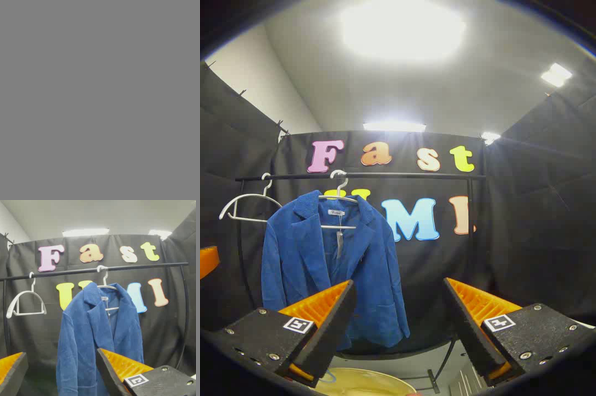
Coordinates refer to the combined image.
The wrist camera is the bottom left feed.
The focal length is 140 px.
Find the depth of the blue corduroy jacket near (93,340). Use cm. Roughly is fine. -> Around 43 cm.
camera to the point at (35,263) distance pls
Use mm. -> Around 1215 mm.
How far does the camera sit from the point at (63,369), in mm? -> Around 374 mm.
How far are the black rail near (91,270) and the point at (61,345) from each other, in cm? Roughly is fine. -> Around 35 cm.
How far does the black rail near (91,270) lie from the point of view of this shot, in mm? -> Around 551 mm.
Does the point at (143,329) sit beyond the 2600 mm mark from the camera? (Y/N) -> N.
